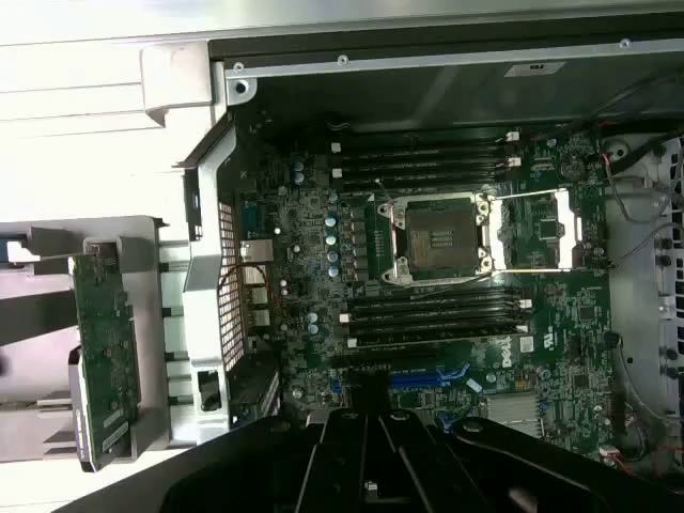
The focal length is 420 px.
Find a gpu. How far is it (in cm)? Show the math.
Position in the image: (105, 354)
Edge pixels: (98, 245), (117, 456)
Size in the image = sqrt((117 - 98)**2 + (456 - 245)**2) = 212 px
Actual size ~ 16.2 cm
Distance = focal length * actual size / size in the image = 420 * 16.2 / 212 = 32.1 cm
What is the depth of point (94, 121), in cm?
36.7
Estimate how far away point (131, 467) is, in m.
0.371
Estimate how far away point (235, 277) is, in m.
0.305
